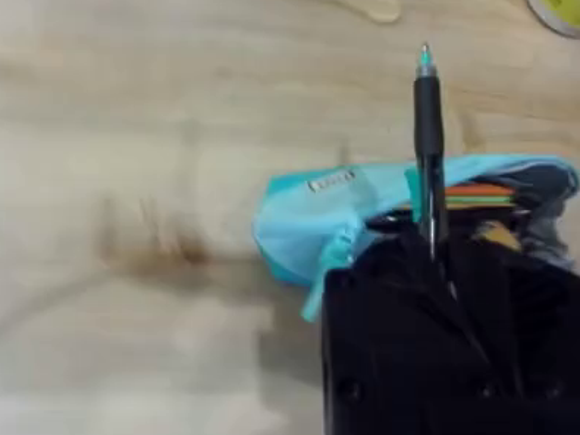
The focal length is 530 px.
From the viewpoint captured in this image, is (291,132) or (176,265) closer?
(176,265)

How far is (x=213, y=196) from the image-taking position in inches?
16.06

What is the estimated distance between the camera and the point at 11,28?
0.40 m

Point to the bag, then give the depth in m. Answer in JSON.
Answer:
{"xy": [357, 212], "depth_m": 0.328}

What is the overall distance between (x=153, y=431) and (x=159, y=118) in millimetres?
225

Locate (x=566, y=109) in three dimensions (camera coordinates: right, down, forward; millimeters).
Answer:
(248, -97, 466)

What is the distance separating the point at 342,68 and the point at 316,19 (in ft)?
0.15

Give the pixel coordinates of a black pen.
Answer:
[429, 146]

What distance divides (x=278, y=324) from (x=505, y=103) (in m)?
0.27

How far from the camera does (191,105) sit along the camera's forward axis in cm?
41.6

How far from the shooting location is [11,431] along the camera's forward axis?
365mm

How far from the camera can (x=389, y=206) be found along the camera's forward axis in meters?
0.33

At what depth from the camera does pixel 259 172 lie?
1.364 ft

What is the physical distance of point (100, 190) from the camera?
39.7cm

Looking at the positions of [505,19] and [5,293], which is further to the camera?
[505,19]

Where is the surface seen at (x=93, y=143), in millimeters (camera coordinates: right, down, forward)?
(-144, -55, 401)

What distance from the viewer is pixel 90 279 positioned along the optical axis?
0.39m

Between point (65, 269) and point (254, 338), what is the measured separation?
0.14 meters

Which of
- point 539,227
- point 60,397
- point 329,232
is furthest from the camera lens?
point 539,227
